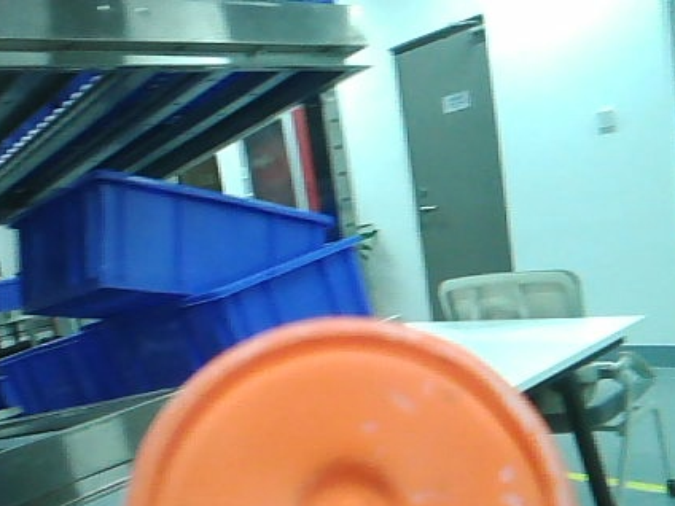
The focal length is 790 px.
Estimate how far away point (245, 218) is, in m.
1.211
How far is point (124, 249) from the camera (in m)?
1.098
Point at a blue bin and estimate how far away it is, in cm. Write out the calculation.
Location: (113, 242)
Opposite edges: (166, 183), (183, 294)
Size in the image = sqrt((183 - 166)^2 + (294 - 183)^2) = 112 px
Physical size: about 16.3 cm
Distance from the camera = focal length * physical size / size in the image = 790 * 16.3 / 112 = 115.0 cm
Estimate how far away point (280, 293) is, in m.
1.198
